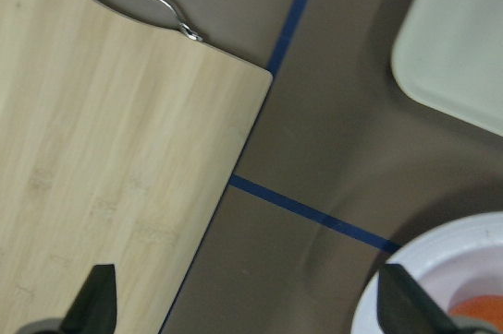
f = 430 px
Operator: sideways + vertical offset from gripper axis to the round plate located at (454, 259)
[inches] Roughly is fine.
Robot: 7 right, then 3 down
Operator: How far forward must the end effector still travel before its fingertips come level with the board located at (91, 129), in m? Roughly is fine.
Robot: 0.20
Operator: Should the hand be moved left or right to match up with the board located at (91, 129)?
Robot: left
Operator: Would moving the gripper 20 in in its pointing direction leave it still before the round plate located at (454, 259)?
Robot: no
